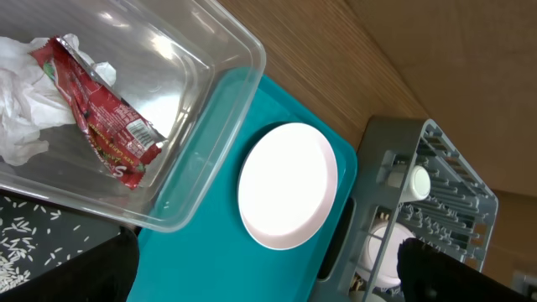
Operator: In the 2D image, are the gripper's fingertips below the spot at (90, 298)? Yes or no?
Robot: No.
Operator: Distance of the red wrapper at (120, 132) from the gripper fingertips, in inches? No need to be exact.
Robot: The fingertips are 9 in from the red wrapper at (120, 132).
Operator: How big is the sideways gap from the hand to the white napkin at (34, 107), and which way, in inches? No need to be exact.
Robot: 7 in to the left, more or less.
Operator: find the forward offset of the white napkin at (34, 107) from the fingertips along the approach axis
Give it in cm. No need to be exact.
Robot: 14 cm in the pointing direction.
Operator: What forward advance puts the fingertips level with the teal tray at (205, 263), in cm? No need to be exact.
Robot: About 18 cm.
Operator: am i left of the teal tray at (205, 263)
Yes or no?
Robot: No
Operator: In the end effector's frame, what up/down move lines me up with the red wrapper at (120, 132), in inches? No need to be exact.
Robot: The gripper's vertical error to the red wrapper at (120, 132), expressed in its own frame, is 1 in down.
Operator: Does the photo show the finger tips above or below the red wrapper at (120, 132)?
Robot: The finger tips appear below the red wrapper at (120, 132) in the photo.
